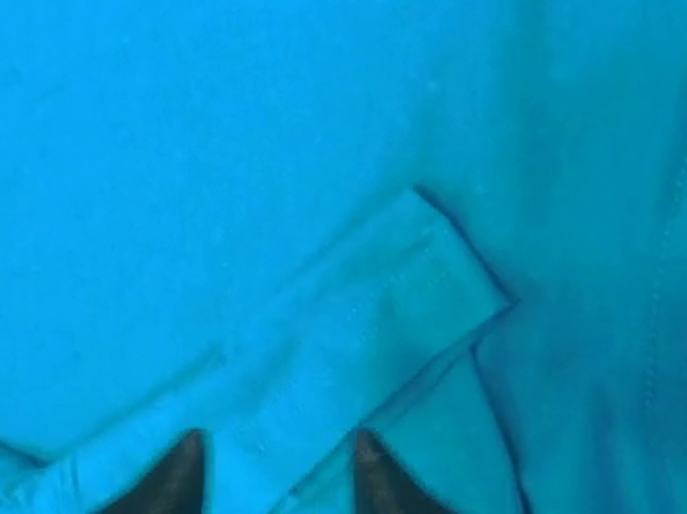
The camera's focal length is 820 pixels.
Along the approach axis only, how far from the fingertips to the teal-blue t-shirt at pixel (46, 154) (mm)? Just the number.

146

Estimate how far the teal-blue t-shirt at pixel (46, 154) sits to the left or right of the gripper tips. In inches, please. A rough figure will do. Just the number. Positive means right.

-3

